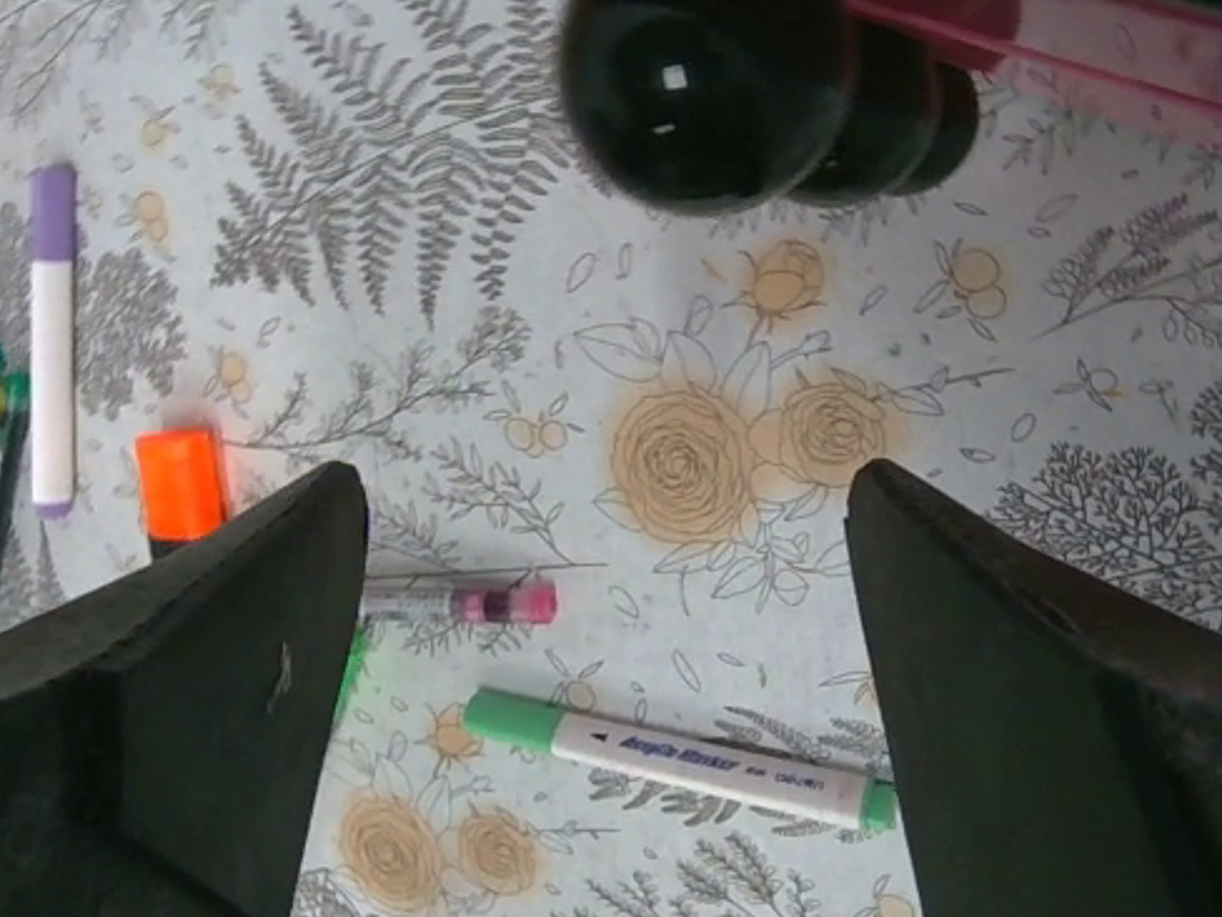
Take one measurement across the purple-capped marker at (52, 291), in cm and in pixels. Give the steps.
Actual size ≈ 12.1 cm
Endpoints: (52, 164), (52, 514)
Size in pixels = 514 − 164 = 350 px
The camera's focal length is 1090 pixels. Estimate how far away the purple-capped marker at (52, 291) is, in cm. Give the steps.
Depth = focal length × actual size ÷ size in pixels = 1090 × 12.1 ÷ 350 = 37.7 cm
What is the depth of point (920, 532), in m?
0.114
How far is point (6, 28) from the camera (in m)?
0.365
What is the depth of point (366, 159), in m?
0.312
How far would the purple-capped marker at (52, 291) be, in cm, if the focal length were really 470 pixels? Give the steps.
Depth = focal length × actual size ÷ size in pixels = 470 × 12.1 ÷ 350 = 16.2 cm
